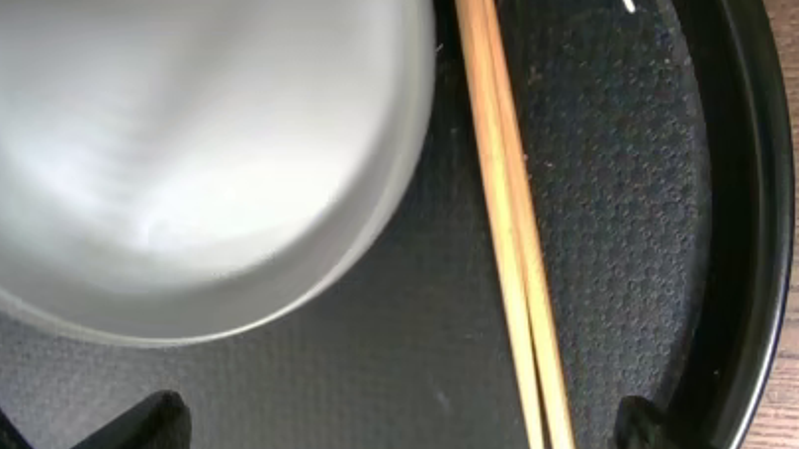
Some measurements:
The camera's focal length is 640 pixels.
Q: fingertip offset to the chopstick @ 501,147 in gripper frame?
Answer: Right by 0.030 m, up by 0.006 m and forward by 0.101 m.
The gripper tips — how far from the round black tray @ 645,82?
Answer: Approx. 0.125 m.
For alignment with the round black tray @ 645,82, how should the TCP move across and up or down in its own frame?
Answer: Right by 0.068 m and up by 0.026 m.
